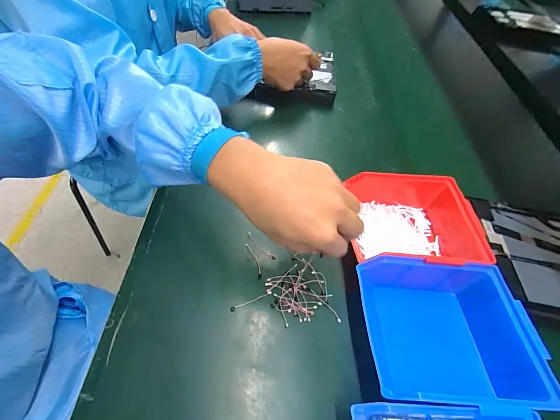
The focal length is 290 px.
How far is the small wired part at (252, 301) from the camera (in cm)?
32.3
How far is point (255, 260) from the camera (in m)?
0.35
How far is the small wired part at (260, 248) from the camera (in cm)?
36.3
